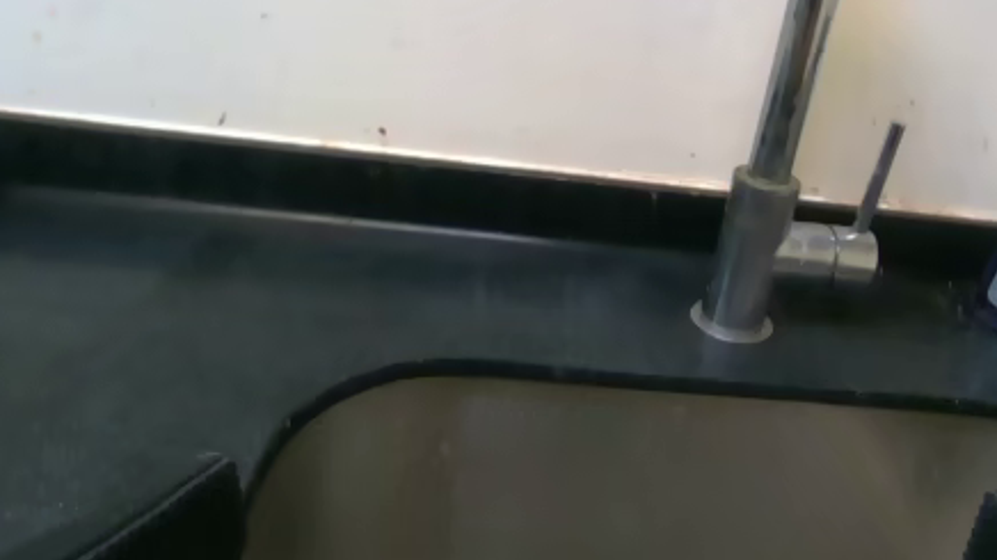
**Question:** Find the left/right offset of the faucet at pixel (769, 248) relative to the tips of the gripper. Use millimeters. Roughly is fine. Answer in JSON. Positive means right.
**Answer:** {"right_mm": 88}

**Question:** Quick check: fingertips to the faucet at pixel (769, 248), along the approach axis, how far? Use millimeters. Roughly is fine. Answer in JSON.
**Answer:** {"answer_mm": 305}

